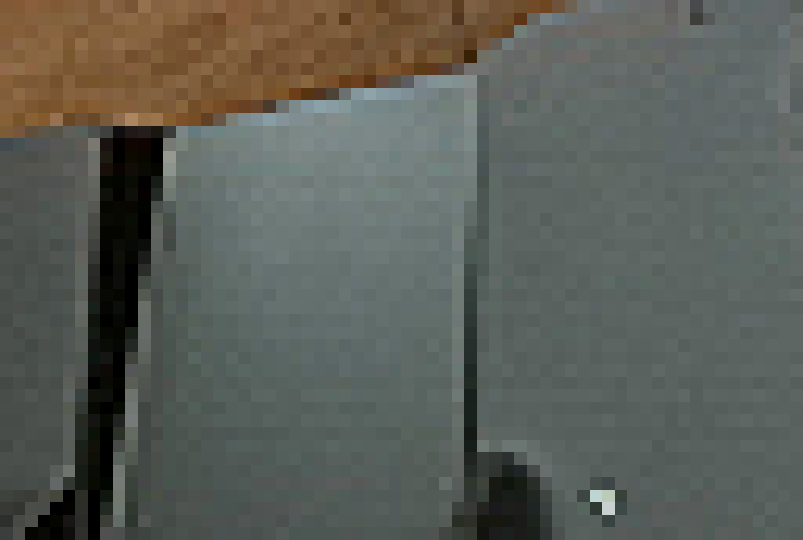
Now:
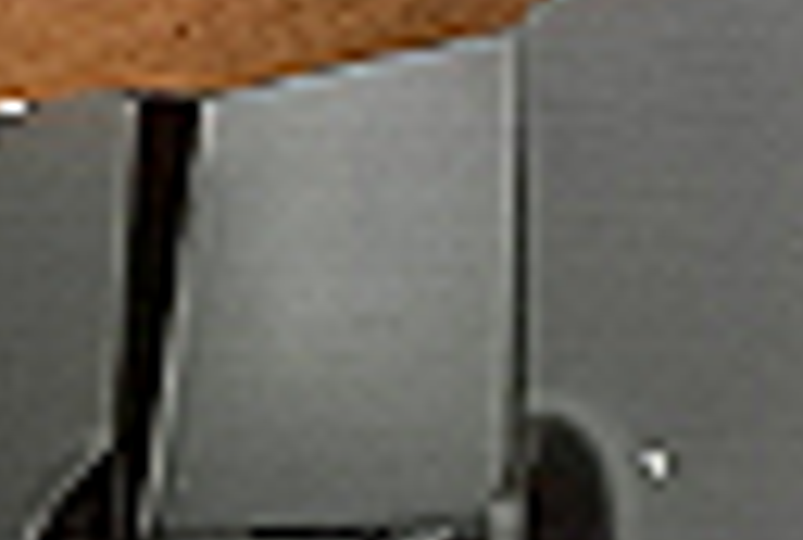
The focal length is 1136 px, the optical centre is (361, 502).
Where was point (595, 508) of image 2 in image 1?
out of view
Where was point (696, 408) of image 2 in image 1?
[643, 447]
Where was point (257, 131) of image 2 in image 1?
[219, 168]
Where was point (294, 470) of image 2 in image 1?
[254, 505]
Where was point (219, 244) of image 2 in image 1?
[182, 280]
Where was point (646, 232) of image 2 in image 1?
[595, 273]
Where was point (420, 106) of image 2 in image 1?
[379, 146]
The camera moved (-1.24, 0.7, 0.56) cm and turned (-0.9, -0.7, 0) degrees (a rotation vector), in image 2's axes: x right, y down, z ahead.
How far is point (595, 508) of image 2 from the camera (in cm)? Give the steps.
Same point in image 1: out of view, so can't triangulate
Depth ≈ 41.6 cm
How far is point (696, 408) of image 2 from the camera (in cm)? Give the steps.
Same point in image 1: (643, 447)
Lens distortion: small
Without the rotation = (643, 447) rotated by (0.9, 0.7, 0) degrees = (658, 429)
Parallax in x = 658 - 696 = -38 px
Pixels from centre = 658 - 361 = 297 px
Depth = (focal length * move right - pixels from centre * move ahead) / parallax = (1136 * (-1.24) - 297 * 0.56) / (-38) = (-1408.64 - 166.32) / (-38) = -1574.96 / (-38) = 41.4 cm
